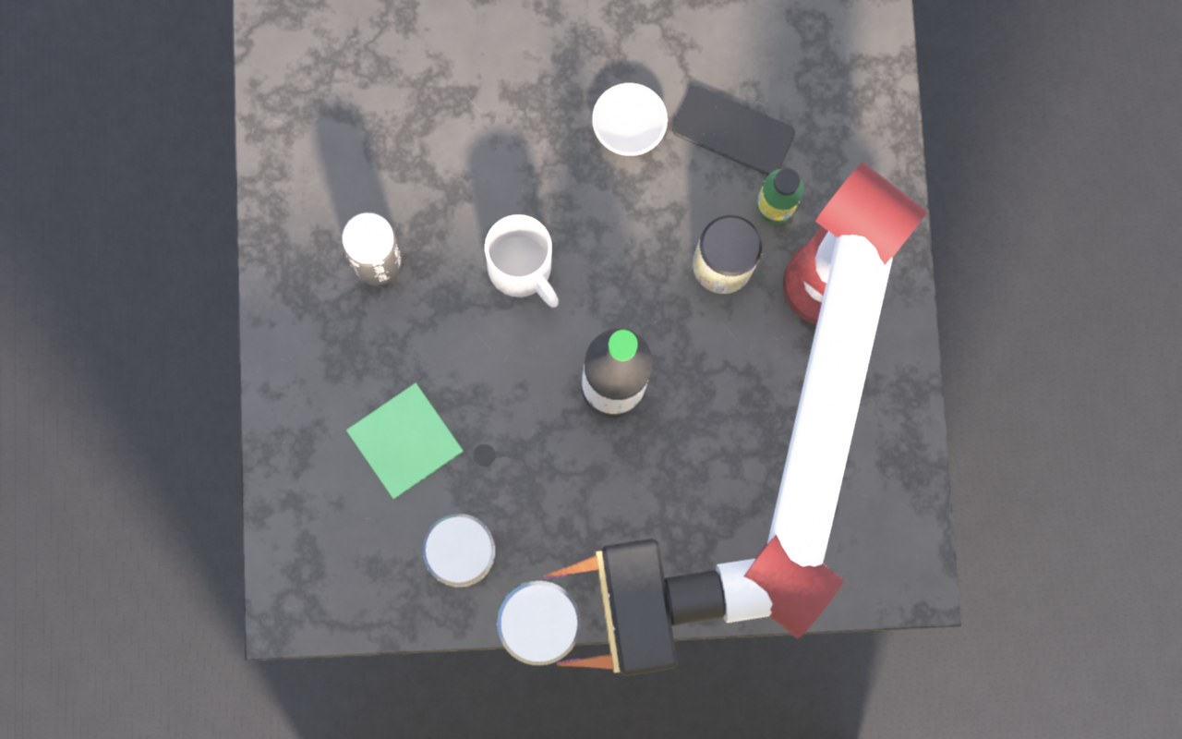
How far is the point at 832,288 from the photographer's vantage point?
1.955 metres

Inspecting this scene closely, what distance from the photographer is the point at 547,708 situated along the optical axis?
3.192 meters

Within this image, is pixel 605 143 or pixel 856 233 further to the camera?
pixel 605 143

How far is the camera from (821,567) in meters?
1.961

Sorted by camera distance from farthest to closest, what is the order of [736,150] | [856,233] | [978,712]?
[978,712] → [736,150] → [856,233]

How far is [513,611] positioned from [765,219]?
0.673m

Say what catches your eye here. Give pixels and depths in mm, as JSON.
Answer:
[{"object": "mug", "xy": [520, 258], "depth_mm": 2352}]

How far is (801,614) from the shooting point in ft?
6.372

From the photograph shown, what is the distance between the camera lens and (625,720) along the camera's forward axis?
3192 millimetres

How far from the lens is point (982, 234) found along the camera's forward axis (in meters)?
3.343

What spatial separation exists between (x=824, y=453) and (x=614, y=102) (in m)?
0.636

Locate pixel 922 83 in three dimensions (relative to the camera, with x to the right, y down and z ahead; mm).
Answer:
(584, -504, 3384)

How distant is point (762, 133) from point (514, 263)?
348mm

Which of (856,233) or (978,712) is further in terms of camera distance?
(978,712)

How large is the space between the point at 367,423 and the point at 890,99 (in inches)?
30.14

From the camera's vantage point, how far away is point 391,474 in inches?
90.66

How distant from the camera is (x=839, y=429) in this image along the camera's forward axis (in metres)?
1.949

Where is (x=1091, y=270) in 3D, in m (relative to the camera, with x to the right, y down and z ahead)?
(0.871, -0.173, 3.337)
